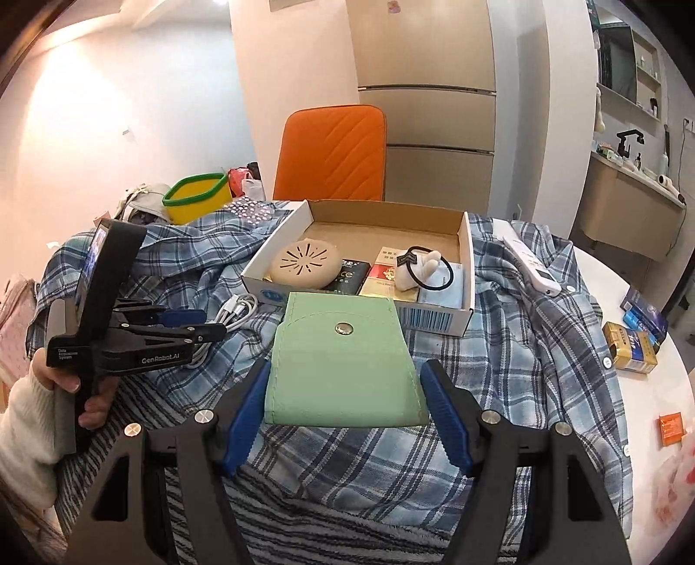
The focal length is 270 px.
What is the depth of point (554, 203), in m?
0.869
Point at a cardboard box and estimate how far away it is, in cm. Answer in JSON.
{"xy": [355, 226], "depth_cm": 39.0}
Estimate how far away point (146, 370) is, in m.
0.140
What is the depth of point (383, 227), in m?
0.381
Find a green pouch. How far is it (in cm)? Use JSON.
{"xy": [336, 373], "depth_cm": 11.7}
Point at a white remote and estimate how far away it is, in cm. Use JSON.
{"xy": [537, 273], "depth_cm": 24.1}
